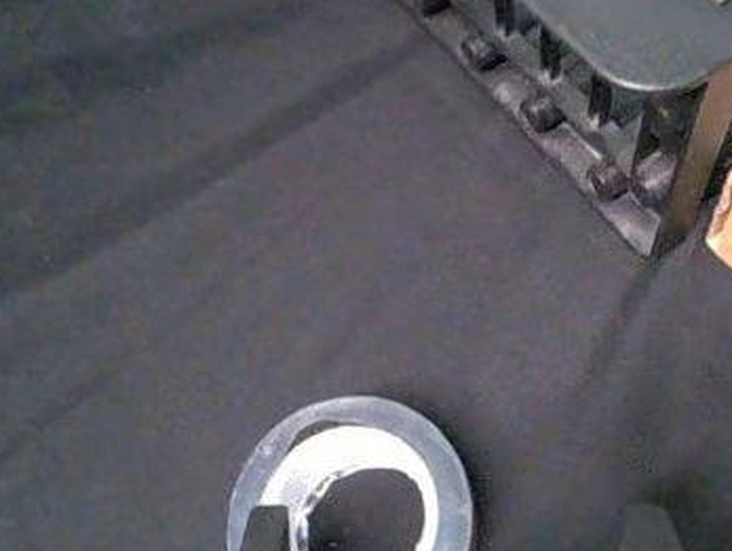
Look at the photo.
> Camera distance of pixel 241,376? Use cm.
Maybe 24 cm.
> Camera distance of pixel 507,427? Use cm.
Maybe 22 cm.
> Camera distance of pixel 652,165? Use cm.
Maybe 21 cm.
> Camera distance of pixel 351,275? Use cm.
Maybe 25 cm.
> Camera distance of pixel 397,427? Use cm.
Maybe 20 cm.
